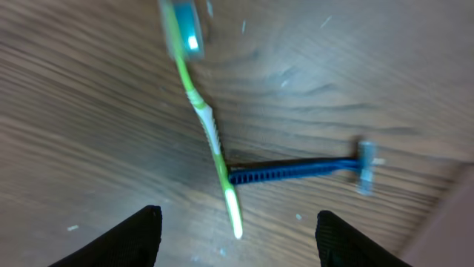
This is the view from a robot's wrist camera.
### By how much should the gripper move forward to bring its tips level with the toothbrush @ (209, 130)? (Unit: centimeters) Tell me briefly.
Approximately 9.4 centimeters.

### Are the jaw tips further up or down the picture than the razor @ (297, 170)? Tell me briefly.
In the picture, the jaw tips appear further down.

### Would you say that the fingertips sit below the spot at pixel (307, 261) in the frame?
No.

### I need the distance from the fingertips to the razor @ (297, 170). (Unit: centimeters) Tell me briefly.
Estimated at 10.8 centimeters.

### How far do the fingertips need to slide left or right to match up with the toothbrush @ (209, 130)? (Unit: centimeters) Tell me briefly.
2.1 centimeters to the left, approximately.

